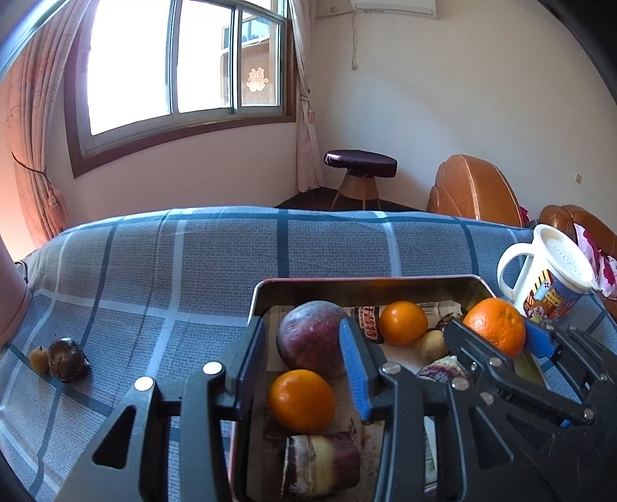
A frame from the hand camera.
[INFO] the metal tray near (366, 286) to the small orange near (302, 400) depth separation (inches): 2.8
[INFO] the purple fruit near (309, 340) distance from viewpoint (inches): 5.2
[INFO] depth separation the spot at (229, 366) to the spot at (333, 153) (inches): 64.7
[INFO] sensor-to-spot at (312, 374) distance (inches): 4.7
